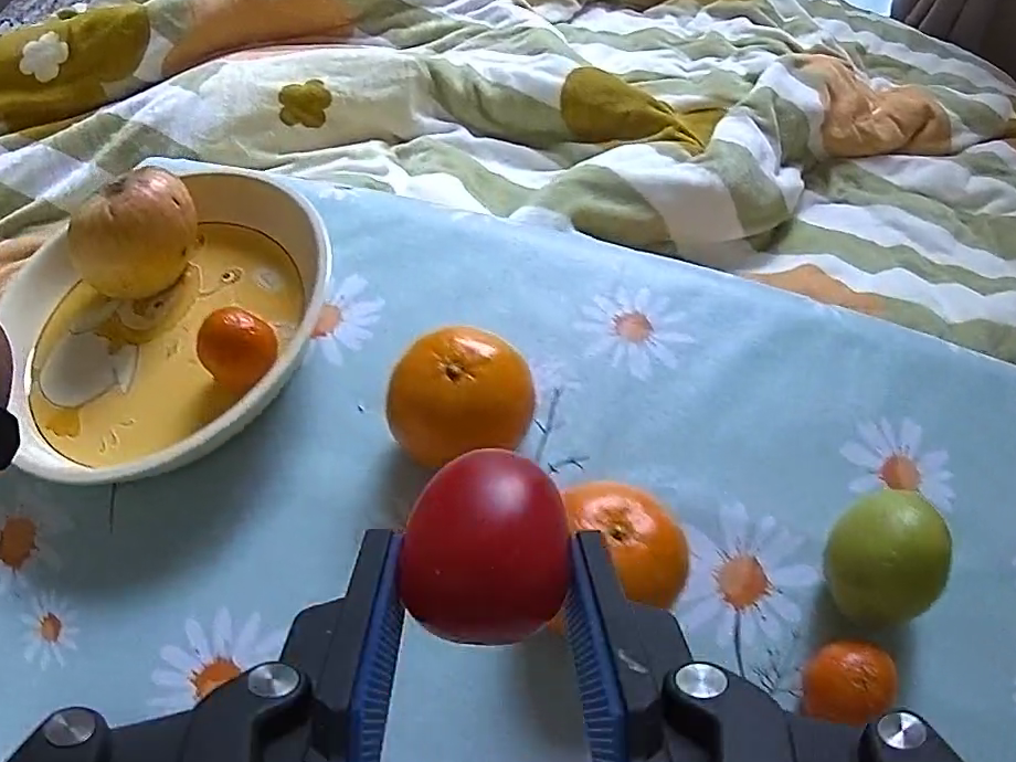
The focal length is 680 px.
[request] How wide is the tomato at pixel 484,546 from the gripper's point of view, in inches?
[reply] The tomato at pixel 484,546: about 1.1 in.
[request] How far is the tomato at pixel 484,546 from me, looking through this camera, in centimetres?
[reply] The camera is 10.5 cm from the tomato at pixel 484,546.
